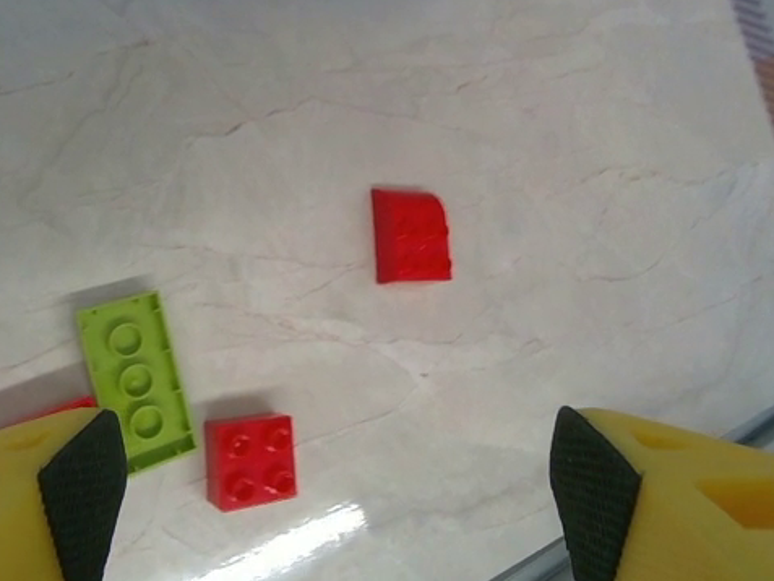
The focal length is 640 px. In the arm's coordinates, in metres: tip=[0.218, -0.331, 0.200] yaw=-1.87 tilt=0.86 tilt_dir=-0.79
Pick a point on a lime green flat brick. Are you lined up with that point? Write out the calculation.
Lime green flat brick: pixel (135, 377)
Spot straight below the gripper: (109, 408)
Offset right in the picture ≈ 0.006 m
Offset up in the picture ≈ 0.011 m
Picture right, in the arm's axes = (cos(yaw), sin(yaw)) = (cos(-1.87), sin(-1.87)) = (-0.295, -0.956)
Picture up, in the arm's axes = (-sin(yaw), cos(yaw)) = (0.956, -0.295)
Move = offset right · picture right + offset up · picture up = 0.006 · (-0.295, -0.956) + 0.011 · (0.956, -0.295) = (0.009, -0.009) m
Goal = tip + move = (0.218, -0.331) + (0.009, -0.009) = (0.227, -0.340) m
Length of the move = √(0.009² + (-0.009)²) = 0.013 m
Lined up (within 0.02 m)? 0.013 < 0.02, so yes
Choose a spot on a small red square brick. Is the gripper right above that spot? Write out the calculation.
Small red square brick: pixel (252, 461)
Spot straight below the gripper: (109, 408)
Offset right in the picture ≈ 0.051 m
Offset up in the picture ≈ -0.021 m
Picture right, in the arm's axes = (cos(yaw), sin(yaw)) = (cos(-1.87), sin(-1.87)) = (-0.295, -0.956)
Picture up, in the arm's axes = (-sin(yaw), cos(yaw)) = (0.956, -0.295)
Move = offset right · picture right + offset up · picture up = 0.051 · (-0.295, -0.956) + (-0.021) · (0.956, -0.295) = (-0.035, -0.043) m
Goal = tip + move = (0.218, -0.331) + (-0.035, -0.043) = (0.183, -0.374) m
Length of the move = √((-0.035)² + (-0.043)²) = 0.055 m
Lined up (within 0.02 m)? 0.055 ≥ 0.02, so no
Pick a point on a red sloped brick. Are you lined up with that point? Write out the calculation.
Red sloped brick: pixel (409, 234)
Spot straight below the gripper: (109, 408)
Offset right in the picture ≈ 0.125 m
Offset up in the picture ≈ 0.076 m
Picture right, in the arm's axes = (cos(yaw), sin(yaw)) = (cos(-1.87), sin(-1.87)) = (-0.295, -0.956)
Picture up, in the arm's axes = (-sin(yaw), cos(yaw)) = (0.956, -0.295)
Move = offset right · picture right + offset up · picture up = 0.125 · (-0.295, -0.956) + 0.076 · (0.956, -0.295) = (0.036, -0.142) m
Goal = tip + move = (0.218, -0.331) + (0.036, -0.142) = (0.254, -0.473) m
Length of the move = √(0.036² + (-0.142)²) = 0.146 m
Lined up (within 0.02 m)? 0.146 ≥ 0.02, so no
